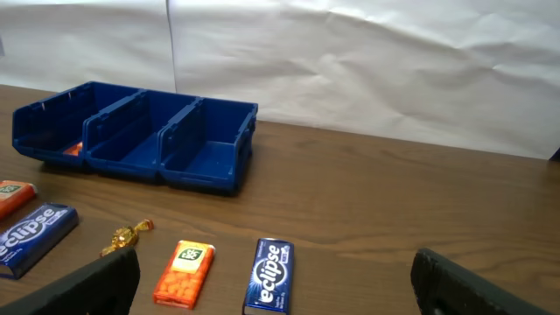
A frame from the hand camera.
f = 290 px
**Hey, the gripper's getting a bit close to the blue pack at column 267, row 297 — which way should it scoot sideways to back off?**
right

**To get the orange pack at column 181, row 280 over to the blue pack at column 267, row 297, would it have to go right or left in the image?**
right

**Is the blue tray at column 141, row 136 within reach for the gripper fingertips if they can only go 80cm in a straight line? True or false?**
true

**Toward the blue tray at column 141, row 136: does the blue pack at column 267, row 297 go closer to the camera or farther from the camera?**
farther

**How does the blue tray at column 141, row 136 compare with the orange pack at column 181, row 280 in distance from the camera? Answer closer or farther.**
farther

